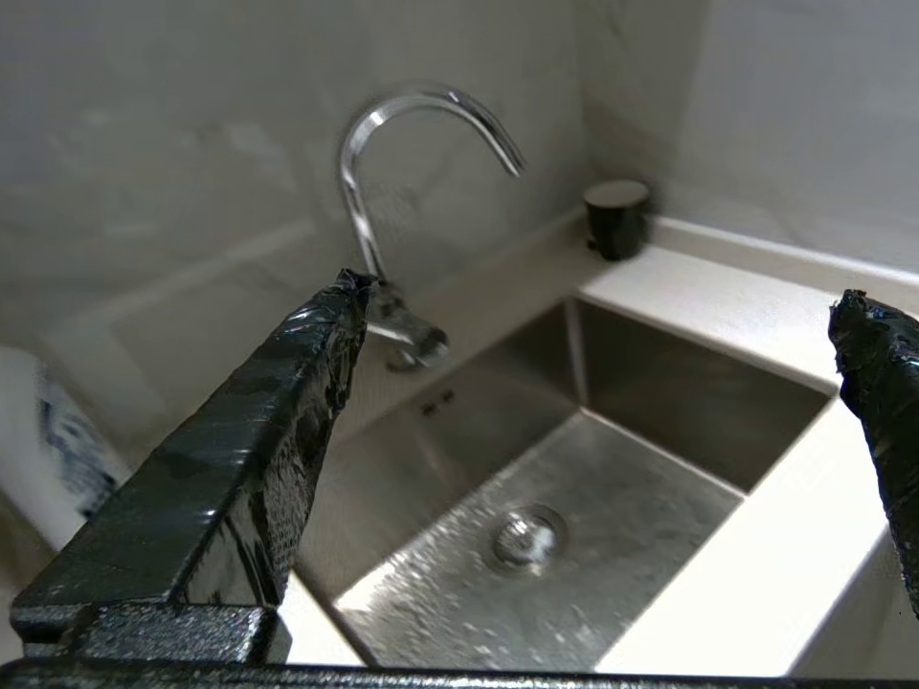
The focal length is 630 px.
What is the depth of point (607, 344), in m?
0.87
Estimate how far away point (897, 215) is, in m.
0.68
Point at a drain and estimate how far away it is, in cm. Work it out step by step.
Position in the image: (530, 532)
Opposite edges: (492, 536), (565, 541)
Size in the image = sqrt((565 - 492)^2 + (541 - 536)^2) = 73 px
Physical size ≈ 9.6 cm
Distance = focal length * physical size / size in the image = 630 * 9.6 / 73 = 82.8 cm
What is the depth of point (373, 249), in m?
0.71
